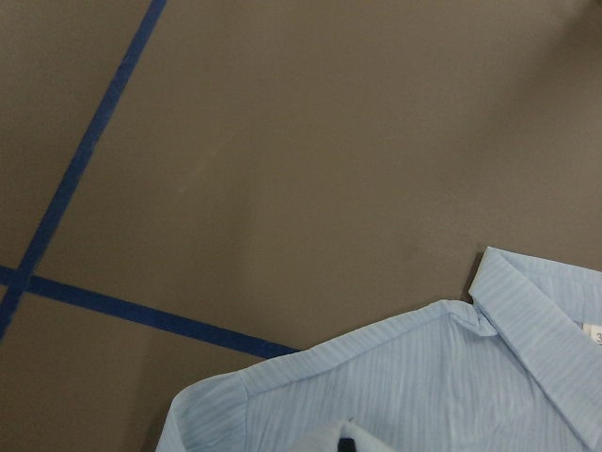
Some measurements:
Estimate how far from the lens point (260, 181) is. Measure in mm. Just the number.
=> 294
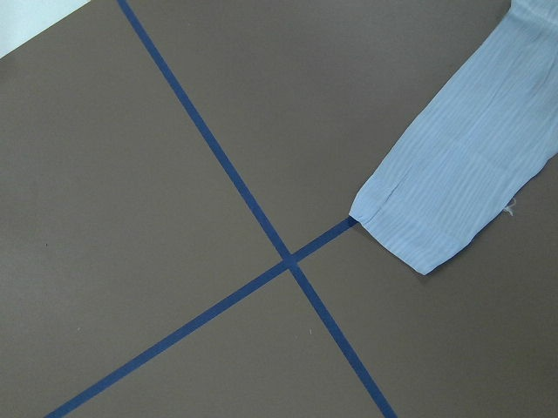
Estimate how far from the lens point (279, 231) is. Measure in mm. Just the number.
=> 415
